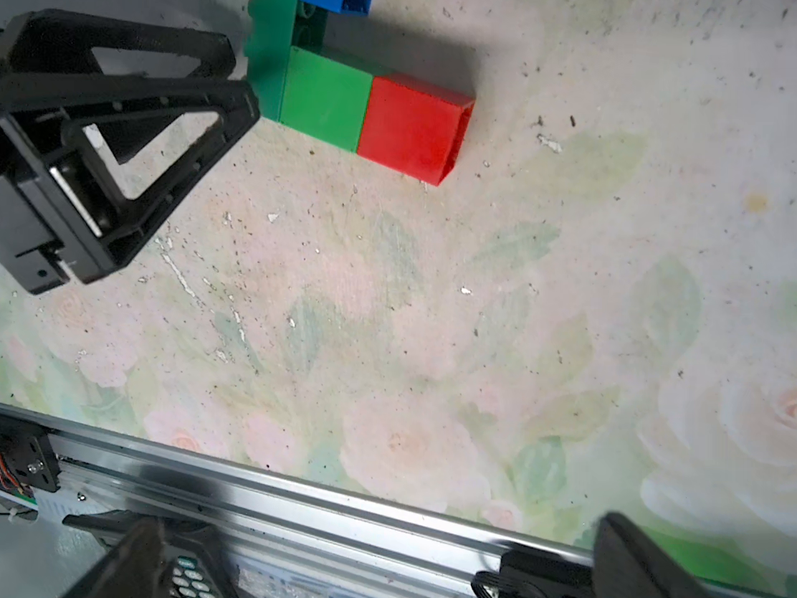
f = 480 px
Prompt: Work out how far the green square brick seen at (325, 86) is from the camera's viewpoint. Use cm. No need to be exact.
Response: about 21 centimetres

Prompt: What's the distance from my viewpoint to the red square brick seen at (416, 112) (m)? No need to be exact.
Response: about 0.20 metres

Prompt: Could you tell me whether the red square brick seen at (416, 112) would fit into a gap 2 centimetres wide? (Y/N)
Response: N

